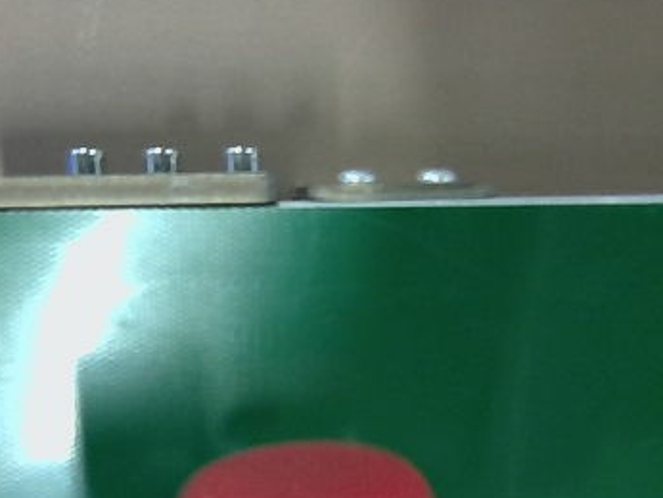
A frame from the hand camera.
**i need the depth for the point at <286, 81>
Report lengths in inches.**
8.9 inches

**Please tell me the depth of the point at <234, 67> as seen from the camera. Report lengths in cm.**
22.4 centimeters

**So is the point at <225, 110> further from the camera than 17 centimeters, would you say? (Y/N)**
Y

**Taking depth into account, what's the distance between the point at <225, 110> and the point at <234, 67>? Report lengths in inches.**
0.4 inches

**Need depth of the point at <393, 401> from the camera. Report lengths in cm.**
16.5 centimeters

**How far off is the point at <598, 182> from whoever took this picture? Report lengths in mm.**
234 millimeters

